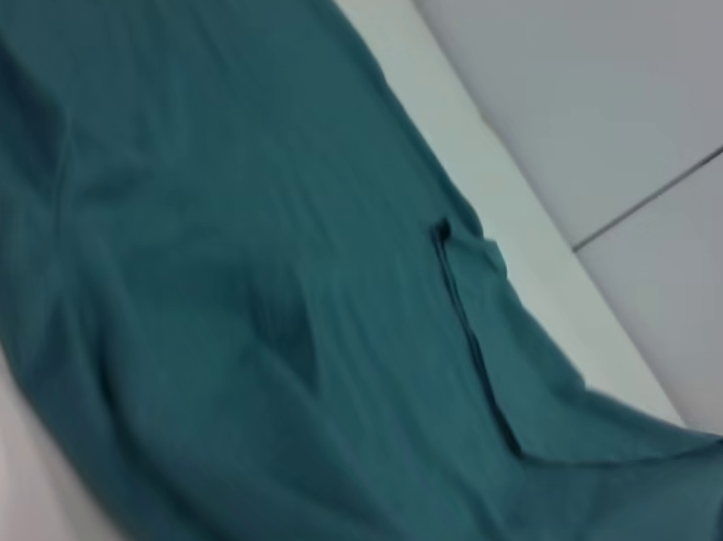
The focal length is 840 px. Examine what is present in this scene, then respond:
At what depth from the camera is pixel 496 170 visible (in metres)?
0.886

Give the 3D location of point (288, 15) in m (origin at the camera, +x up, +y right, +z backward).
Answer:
(0.182, -0.052, -0.600)

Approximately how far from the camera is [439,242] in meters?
0.551

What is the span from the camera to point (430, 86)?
86.8 cm

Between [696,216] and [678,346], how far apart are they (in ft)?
0.454

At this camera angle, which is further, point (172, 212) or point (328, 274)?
point (328, 274)

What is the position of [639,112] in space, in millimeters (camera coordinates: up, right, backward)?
(175, 307, -941)

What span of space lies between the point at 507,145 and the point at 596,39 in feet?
0.501

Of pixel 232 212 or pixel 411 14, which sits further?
pixel 411 14

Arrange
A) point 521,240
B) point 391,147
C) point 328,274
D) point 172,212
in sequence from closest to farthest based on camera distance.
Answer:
point 172,212 → point 328,274 → point 391,147 → point 521,240

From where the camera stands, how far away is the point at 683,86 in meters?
0.921

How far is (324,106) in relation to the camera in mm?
542

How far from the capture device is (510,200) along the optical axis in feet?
2.799

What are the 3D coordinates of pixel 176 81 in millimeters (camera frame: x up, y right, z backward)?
(89, -87, -396)

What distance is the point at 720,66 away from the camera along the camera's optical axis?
905mm

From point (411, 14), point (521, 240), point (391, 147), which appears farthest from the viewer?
point (411, 14)

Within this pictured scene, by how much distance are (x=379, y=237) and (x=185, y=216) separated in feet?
0.546

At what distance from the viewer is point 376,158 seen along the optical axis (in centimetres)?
56.0

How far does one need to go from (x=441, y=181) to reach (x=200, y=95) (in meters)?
0.262

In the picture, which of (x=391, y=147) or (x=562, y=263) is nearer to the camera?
(x=391, y=147)

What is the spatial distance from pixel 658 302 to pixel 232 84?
622mm

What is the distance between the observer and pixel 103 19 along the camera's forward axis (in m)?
0.374

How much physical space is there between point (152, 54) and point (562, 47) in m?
0.702
